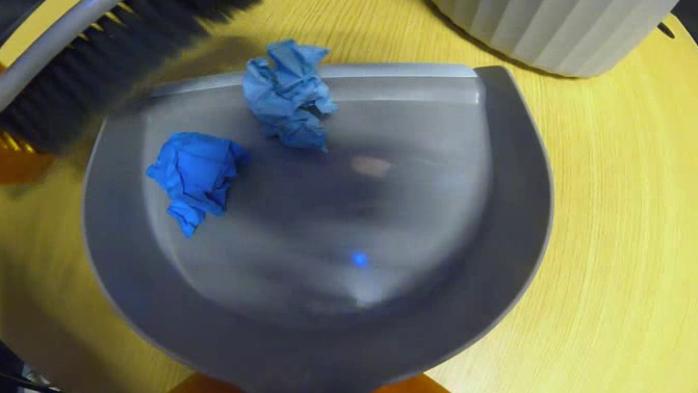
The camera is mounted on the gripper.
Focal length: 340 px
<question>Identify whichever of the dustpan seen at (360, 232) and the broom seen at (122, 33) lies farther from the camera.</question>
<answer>the dustpan</answer>
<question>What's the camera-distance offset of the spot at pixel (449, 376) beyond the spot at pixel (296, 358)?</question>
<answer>29 mm</answer>
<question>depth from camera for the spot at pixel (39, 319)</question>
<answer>147 mm</answer>
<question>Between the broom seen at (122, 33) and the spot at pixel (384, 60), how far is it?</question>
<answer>160 mm</answer>
